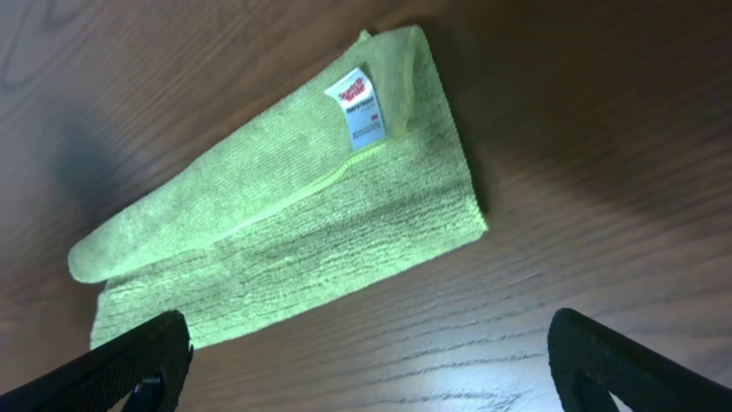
Q: How much should the hand move up or down, in its own frame, to line up with the white label at pixel x=351, y=92? In millimeters, please. Tell me briefly.
A: Go 45 mm up.
Q: What is the depth gap between the gripper fingertips and the lime-green cloth at pixel x=293, y=218, along the approach direction only? In millimeters, please. Tell me briefly.
A: Approx. 121 mm.
Q: Is the lime-green cloth at pixel x=293, y=218 right of the gripper or left of it? Tell me briefly.
A: Looks like left.
